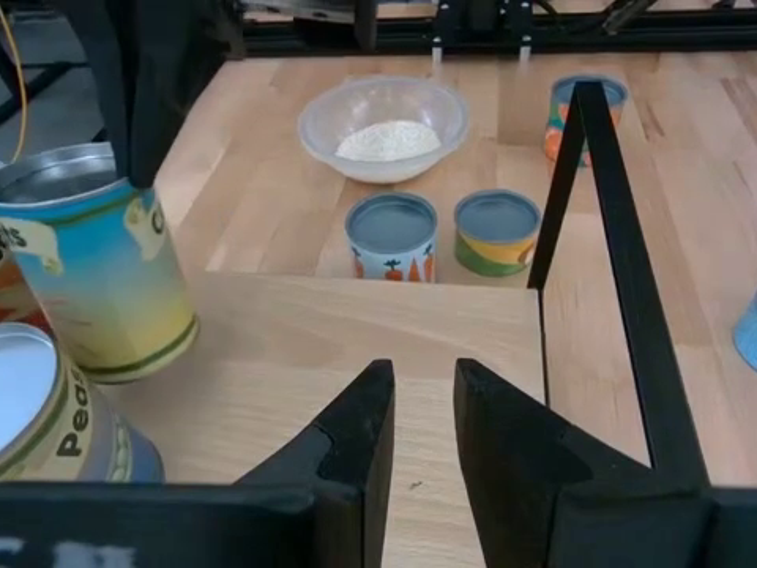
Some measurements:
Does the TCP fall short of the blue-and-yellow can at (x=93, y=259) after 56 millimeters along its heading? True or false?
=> True.
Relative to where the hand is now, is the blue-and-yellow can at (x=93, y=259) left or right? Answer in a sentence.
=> From the hand's current position, the blue-and-yellow can at (x=93, y=259) is to the left.
